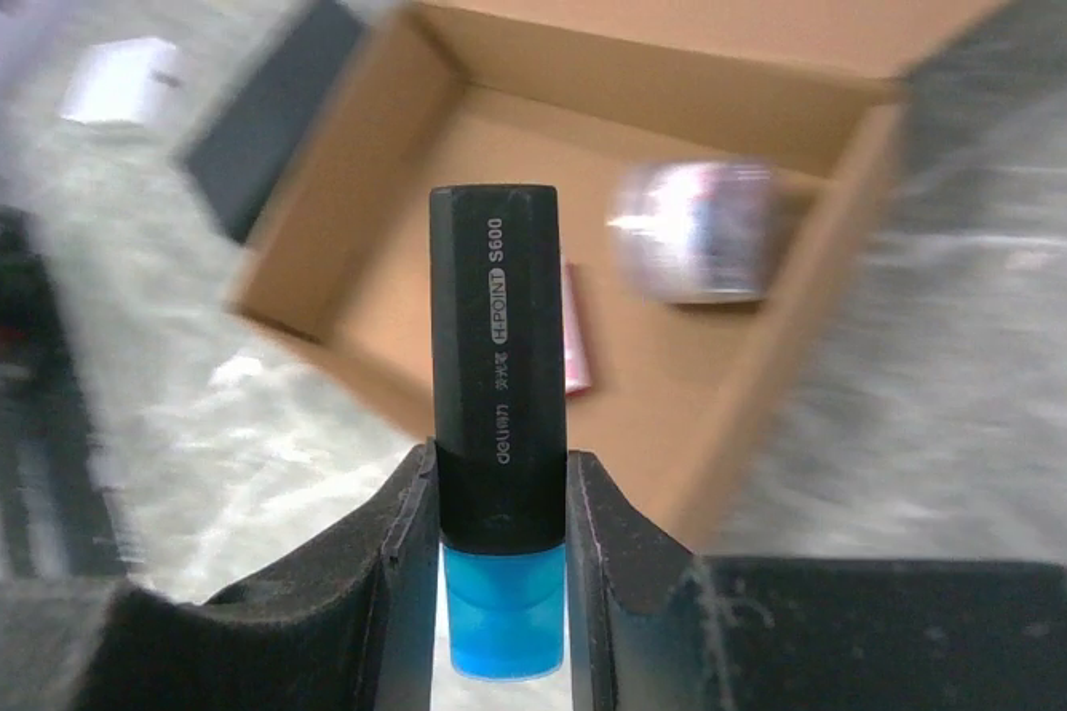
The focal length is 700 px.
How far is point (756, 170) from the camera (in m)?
0.254
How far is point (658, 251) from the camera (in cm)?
26.6
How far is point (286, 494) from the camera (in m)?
0.388
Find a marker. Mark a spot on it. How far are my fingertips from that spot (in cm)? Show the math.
Where the fingertips would meet: pixel (512, 467), depth ≈ 14.9 cm
Marker: pixel (491, 222), depth ≈ 12.8 cm
Ahead = object depth - fingertip depth = 12.8 - 14.9 = -2.1 cm
Right of the fingertips ≈ -0.3 cm
Down from the fingertips ≈ -4.8 cm
Straight-line distance = sqrt(ahead^2 + right^2 + down^2) = sqrt((-2.1)^2 + (-0.3)^2 + (-4.8)^2) = 5.2 cm
